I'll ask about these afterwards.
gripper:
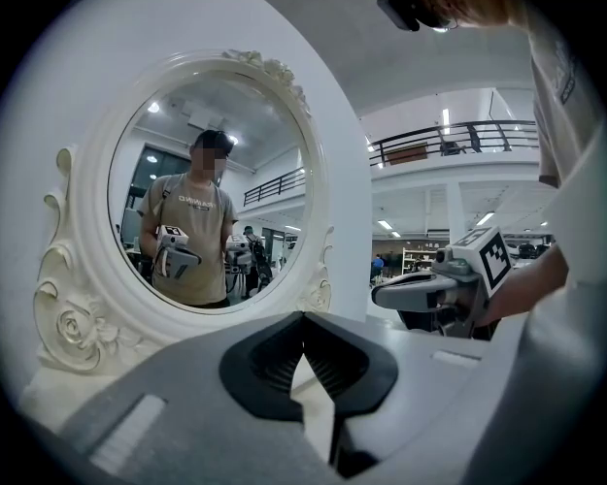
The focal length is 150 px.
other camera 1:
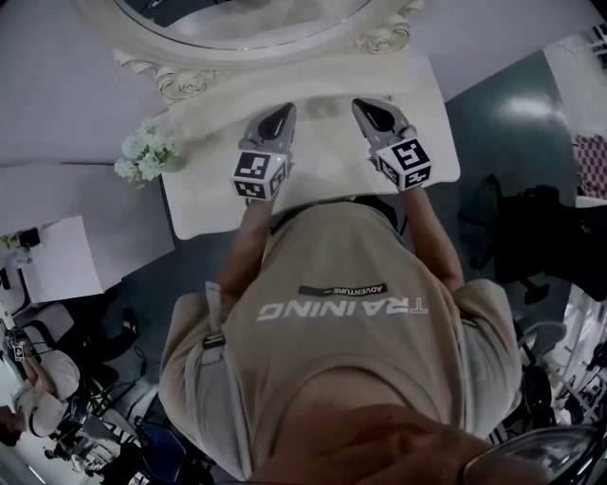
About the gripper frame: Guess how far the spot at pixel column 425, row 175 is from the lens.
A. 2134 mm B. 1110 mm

A. 2134 mm

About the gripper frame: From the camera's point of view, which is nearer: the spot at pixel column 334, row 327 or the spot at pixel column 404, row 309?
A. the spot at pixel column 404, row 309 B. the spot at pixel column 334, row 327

B. the spot at pixel column 334, row 327

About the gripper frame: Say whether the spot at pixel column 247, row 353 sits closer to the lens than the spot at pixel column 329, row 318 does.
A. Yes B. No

A. Yes

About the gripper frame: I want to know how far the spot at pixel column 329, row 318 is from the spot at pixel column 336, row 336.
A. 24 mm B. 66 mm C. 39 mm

A. 24 mm

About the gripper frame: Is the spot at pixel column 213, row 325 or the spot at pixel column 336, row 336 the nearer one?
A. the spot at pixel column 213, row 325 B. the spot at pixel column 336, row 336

B. the spot at pixel column 336, row 336

